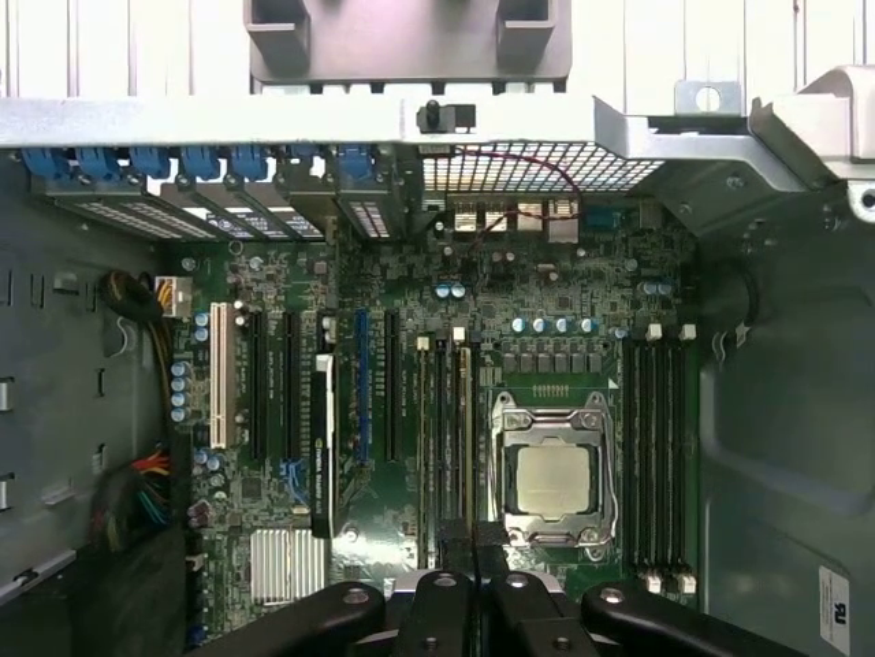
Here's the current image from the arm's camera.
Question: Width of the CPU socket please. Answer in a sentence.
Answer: The estimated width of the CPU socket is 2.8 in.

